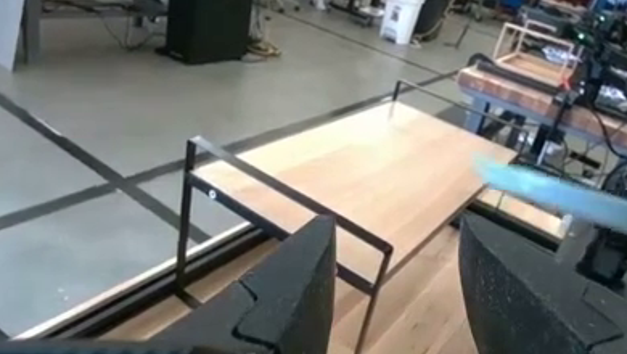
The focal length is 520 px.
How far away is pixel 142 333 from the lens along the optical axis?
49.3 centimetres

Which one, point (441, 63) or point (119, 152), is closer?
point (119, 152)

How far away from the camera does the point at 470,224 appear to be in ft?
0.324

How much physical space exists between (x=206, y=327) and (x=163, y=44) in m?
4.323

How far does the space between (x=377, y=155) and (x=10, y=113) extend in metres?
2.591

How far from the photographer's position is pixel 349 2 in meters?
5.295

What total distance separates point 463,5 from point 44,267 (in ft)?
14.851

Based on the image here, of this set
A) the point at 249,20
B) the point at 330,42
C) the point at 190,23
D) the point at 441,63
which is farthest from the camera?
the point at 330,42

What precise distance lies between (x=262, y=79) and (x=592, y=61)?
258.2cm

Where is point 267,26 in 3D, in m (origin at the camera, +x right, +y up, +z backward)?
(-0.438, 1.467, -5.058)

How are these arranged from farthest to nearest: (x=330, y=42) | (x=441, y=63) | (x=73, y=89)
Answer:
(x=330, y=42)
(x=441, y=63)
(x=73, y=89)

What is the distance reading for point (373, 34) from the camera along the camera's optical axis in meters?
5.250

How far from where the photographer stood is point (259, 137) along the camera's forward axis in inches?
116.95

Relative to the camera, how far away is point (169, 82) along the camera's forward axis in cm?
341.8

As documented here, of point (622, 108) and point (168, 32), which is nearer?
point (622, 108)

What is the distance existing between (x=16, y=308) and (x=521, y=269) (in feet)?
5.897

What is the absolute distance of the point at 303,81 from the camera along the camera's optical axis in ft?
13.159

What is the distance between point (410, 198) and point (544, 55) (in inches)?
76.46

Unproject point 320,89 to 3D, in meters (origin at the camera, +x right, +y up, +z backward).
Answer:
(0.061, 0.659, -3.893)

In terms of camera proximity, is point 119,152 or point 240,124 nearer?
point 119,152

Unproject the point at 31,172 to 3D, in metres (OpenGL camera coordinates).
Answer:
(-1.153, 0.020, -2.231)

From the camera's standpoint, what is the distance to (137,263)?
1.857m

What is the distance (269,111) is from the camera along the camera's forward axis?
10.856 ft
